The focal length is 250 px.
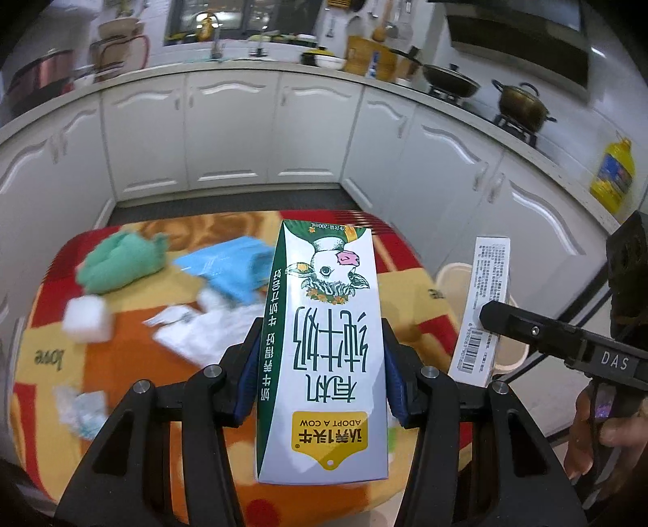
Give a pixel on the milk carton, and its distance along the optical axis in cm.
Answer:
(324,344), 8.9 cm

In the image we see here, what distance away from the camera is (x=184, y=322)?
197 mm

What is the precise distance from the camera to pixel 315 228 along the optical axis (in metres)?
0.12

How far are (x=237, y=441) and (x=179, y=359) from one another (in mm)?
91

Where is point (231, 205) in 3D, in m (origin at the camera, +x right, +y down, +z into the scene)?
(-0.475, -0.320, 1.248)

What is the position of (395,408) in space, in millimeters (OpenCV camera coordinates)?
(25, 49, 73)

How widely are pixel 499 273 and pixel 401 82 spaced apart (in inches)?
59.67

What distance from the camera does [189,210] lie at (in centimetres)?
115.9

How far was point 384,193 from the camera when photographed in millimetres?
1143

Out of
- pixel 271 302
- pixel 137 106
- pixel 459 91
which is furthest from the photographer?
pixel 459 91

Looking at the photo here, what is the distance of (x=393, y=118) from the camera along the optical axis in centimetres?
96.5

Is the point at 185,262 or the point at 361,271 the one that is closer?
the point at 361,271

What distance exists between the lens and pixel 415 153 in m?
0.90

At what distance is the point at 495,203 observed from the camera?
0.62 metres

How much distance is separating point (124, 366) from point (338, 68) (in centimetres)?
151.2

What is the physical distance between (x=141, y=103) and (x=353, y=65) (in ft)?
3.83

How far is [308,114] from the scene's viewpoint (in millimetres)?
1133

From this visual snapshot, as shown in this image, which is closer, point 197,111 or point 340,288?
point 340,288
